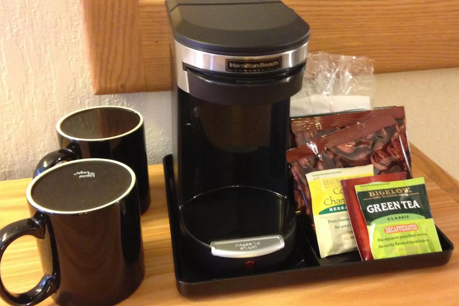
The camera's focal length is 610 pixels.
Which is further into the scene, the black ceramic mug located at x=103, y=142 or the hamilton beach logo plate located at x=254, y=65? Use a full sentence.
Between the black ceramic mug located at x=103, y=142 and the hamilton beach logo plate located at x=254, y=65, the greater distance from the camera belongs to the black ceramic mug.
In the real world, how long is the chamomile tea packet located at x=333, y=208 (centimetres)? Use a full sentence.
From one end to the other, the chamomile tea packet located at x=333, y=208 is roughly 7.7 cm.
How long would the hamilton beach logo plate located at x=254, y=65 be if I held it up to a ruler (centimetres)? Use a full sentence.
The longest measurement of the hamilton beach logo plate located at x=254, y=65 is around 4.1 cm.
